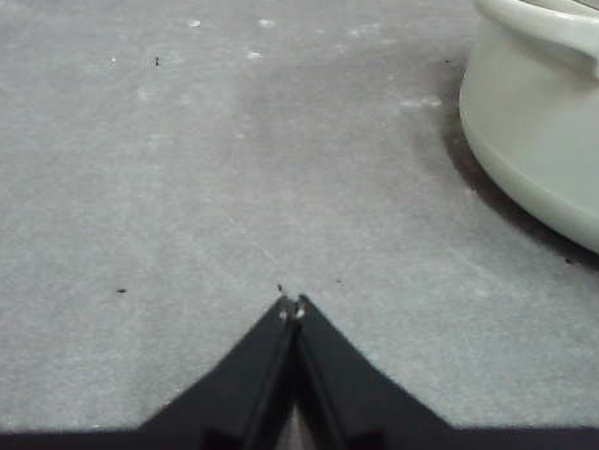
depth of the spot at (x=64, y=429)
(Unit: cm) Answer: In this image, the depth of the spot at (x=64, y=429) is roughly 21.9 centimetres.
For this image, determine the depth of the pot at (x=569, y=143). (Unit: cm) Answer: In camera coordinates, the pot at (x=569, y=143) has a depth of 26.5 centimetres.
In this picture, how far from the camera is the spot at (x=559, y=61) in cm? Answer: In this image, the depth of the spot at (x=559, y=61) is roughly 25.1 centimetres.
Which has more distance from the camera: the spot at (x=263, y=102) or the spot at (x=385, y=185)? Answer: From the camera's viewpoint, the farther of the spot at (x=385, y=185) and the spot at (x=263, y=102) is the spot at (x=263, y=102).
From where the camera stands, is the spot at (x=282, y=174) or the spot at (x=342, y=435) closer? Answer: For the spot at (x=282, y=174) versus the spot at (x=342, y=435), closer to the camera is the spot at (x=342, y=435).
